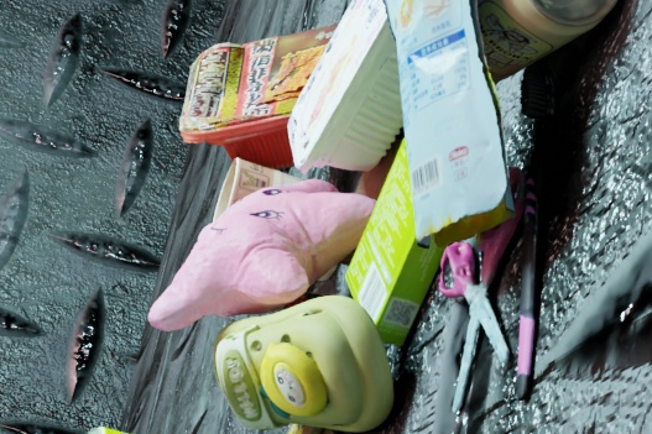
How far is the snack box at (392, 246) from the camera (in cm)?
72.3
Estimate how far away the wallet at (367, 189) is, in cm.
84.5
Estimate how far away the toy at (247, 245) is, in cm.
84.2
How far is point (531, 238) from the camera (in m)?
0.554
